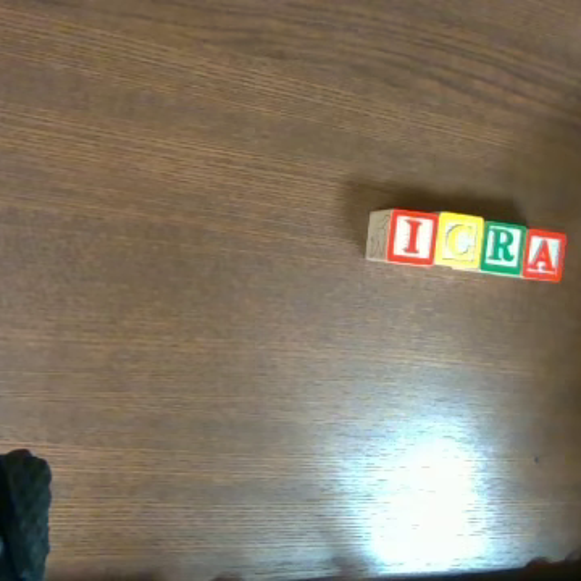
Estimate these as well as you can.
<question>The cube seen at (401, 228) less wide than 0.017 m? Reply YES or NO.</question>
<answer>NO</answer>
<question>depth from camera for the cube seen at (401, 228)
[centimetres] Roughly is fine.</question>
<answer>29 cm</answer>
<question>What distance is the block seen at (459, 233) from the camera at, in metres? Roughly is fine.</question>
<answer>0.30 m</answer>
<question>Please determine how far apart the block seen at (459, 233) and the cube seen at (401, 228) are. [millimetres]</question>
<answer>37 mm</answer>
